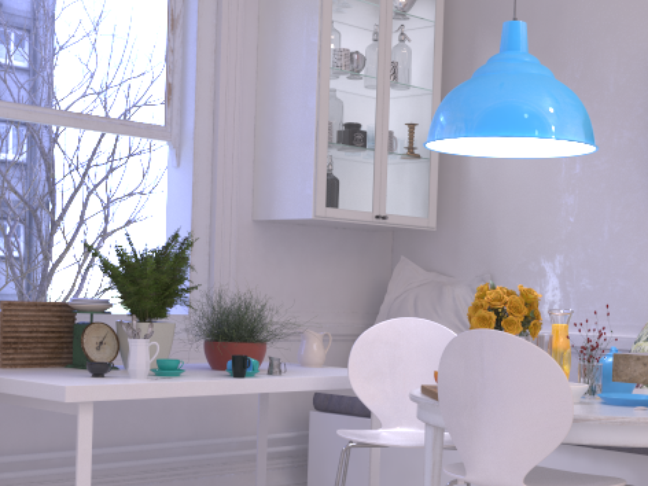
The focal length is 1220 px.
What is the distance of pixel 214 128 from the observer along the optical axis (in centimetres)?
539

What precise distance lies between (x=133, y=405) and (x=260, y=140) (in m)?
1.31

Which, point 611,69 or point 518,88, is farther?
point 611,69

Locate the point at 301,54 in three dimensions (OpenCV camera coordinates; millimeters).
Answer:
(-95, -810, 5325)

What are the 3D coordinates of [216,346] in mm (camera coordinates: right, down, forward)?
(-397, 383, 4497)

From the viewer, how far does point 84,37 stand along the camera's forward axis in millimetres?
5068

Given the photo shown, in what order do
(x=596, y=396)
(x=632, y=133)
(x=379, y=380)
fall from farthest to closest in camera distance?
(x=632, y=133), (x=379, y=380), (x=596, y=396)

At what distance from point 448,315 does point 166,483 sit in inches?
60.5

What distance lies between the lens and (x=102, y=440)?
4.93 m

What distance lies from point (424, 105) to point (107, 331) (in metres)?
2.06

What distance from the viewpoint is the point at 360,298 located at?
599 cm

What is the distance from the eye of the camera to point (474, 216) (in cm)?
580

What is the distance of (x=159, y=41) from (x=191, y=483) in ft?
6.26

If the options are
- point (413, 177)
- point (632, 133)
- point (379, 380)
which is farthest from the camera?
point (413, 177)

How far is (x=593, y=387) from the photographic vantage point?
3.61m

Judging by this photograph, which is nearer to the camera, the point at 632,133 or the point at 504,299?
the point at 504,299

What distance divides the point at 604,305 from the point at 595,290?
84mm

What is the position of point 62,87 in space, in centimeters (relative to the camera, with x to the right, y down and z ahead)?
(-105, -62, 499)

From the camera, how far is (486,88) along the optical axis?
12.4ft

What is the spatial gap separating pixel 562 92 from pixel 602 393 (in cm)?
94

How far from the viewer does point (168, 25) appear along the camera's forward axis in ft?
17.6

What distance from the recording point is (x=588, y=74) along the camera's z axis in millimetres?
5391

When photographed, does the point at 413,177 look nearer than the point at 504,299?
No
